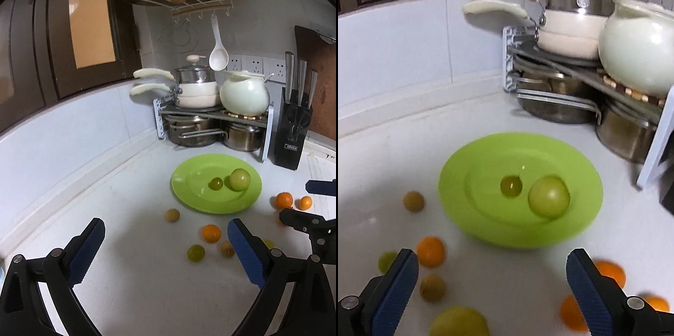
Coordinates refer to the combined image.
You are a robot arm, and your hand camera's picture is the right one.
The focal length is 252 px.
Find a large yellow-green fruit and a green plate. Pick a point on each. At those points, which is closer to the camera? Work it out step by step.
Large yellow-green fruit: pixel (459, 332), depth ~ 16.7 cm
Green plate: pixel (457, 196), depth ~ 31.8 cm
Compare the depths: 16.7 < 31.8
Answer: large yellow-green fruit
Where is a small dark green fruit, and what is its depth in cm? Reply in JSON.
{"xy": [511, 185], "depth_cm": 31.6}
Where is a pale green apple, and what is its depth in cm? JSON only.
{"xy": [549, 196], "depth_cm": 27.7}
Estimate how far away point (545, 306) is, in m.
0.22
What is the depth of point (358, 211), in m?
0.32
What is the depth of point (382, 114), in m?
0.49
